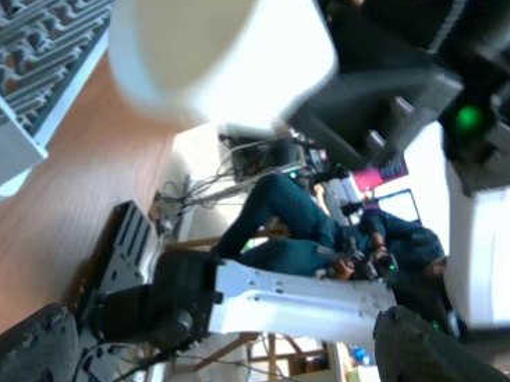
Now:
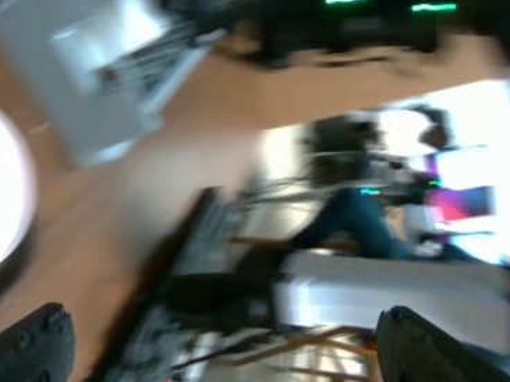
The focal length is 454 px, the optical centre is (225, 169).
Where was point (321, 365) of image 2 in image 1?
[277, 349]
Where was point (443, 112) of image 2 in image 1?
hidden
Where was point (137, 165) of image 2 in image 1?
[40, 194]
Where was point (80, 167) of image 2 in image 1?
out of view
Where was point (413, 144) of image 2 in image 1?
hidden
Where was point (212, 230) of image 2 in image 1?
[137, 244]
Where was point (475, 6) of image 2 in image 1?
moved
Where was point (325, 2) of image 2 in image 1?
moved
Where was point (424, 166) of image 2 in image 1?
hidden
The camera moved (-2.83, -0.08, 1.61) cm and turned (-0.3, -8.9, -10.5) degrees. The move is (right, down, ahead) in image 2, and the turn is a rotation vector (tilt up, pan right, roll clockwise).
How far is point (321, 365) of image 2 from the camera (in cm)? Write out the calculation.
Match in image 1: (277, 349)
Lens distortion: small
With the camera's turn undone = (277, 349) rotated by (0.3, 8.9, 10.5) degrees = (315, 364)
Disparity in x = 315 - 321 = -6 px, too small to triangulate
Depth by eye ≈ 203.7 cm
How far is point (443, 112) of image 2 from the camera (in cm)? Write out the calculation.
Match in image 1: hidden, so can't triangulate
Depth by eye ≈ 316.7 cm
